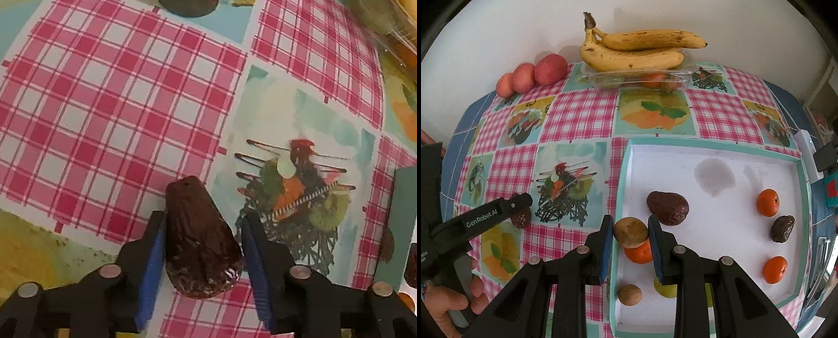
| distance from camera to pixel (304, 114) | 16.5 cm |
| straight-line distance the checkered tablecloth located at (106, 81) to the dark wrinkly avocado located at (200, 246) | 9.2 cm |
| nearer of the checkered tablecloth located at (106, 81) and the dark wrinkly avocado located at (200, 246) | the dark wrinkly avocado |
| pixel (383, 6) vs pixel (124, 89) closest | pixel (124, 89) |
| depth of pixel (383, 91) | 19.8 cm |
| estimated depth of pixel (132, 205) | 12.8 cm |
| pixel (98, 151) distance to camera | 12.5 cm |
